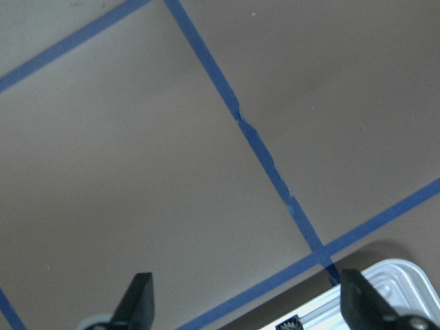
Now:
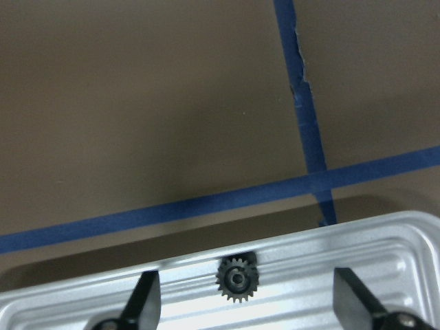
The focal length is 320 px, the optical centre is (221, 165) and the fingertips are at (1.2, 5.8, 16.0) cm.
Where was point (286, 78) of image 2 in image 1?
[279, 198]
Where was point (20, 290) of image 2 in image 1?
out of view
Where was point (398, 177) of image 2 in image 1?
[370, 236]
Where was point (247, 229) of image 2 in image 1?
[287, 299]
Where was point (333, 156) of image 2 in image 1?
[324, 236]
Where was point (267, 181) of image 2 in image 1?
[288, 264]
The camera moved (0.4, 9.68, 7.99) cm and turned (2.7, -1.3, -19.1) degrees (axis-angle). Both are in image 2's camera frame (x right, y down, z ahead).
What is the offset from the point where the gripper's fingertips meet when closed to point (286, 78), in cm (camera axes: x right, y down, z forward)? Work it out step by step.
Same point in image 1: (279, 198)
Lens distortion: small
Corrected for the turn = (279, 198) rotated by (-2.7, 1.3, 19.1) degrees = (270, 232)
Parallax in y = 232 - 78 = 154 px
Pixels from centre = 232 - 165 = 67 px
Depth = (focal length * move down - pixels from centre * move ahead) / parallax = (320 * 9.68 - 67 * 7.99) / 154 = (3097.6 - 535.33) / 154 = 2562.27 / 154 = 16.6 cm
Right of the camera = (x - centre x) * depth / focal length = (286 - 221) * 16.6 / 320 = 3.4 cm
Down from the camera = (y - centre y) * depth / focal length = (78 - 165) * 16.6 / 320 = -4.5 cm
Offset = (right, down, depth) - fingertips = (3.4, -4.5, 16.6) - (1.2, 5.8, 16.0) = (2.2, -10.3, 0.6) cm
Between the fingers? no
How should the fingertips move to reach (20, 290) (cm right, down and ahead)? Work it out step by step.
Same point in image 1: out of view, so can't triangulate
Depth by eye: about 16.9 cm
Right of the camera = (x - centre x) * depth / focal length = (20 - 221) * 16.9 / 320 = -10.6 cm
Down from the camera = (y - centre y) * depth / focal length = (290 - 165) * 16.9 / 320 = 6.6 cm
Offset = (right, down, depth) - fingertips = (-10.6, 6.6, 16.9) - (1.2, 5.8, 16.0) = (-11.8, 0.8, 0.9) cm
Between the fingers? no
